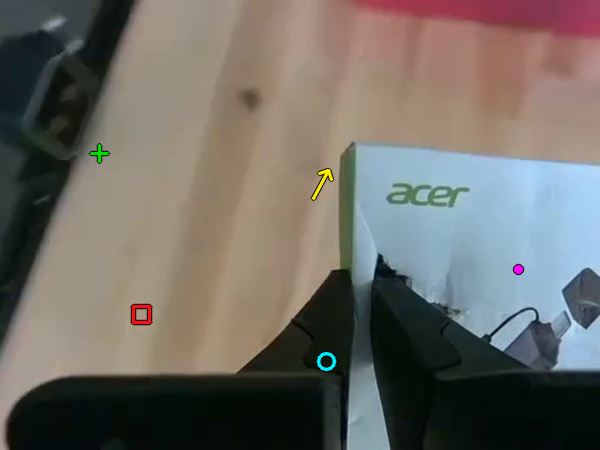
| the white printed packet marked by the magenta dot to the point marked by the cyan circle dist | 6.4 cm |
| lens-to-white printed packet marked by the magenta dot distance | 9.9 cm |
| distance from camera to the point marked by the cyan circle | 6.1 cm |
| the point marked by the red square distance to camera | 23.0 cm |
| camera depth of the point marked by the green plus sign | 24.2 cm |
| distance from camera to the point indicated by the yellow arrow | 25.8 cm |
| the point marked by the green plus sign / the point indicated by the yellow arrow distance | 13.4 cm |
